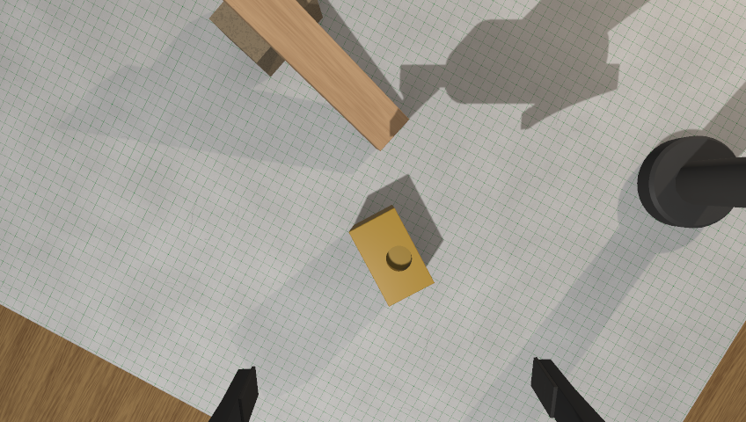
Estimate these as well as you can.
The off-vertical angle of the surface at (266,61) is 0 degrees.
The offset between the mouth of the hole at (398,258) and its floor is 1 cm.
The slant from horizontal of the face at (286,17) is 19 degrees.
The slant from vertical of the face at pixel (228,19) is 90 degrees.
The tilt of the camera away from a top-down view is 3 degrees.
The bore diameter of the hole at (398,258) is 2 cm.
